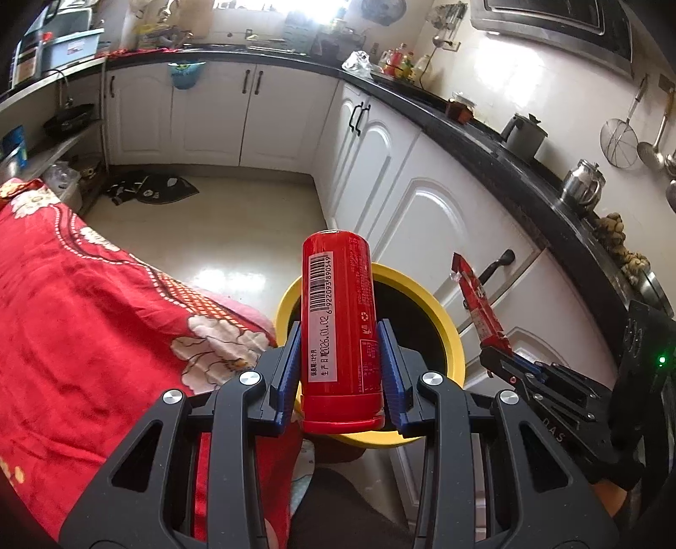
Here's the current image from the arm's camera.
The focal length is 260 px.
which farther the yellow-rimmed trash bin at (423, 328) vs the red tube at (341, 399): the yellow-rimmed trash bin
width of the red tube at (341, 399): 0.031 m
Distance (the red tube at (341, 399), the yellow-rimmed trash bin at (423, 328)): 0.347 m
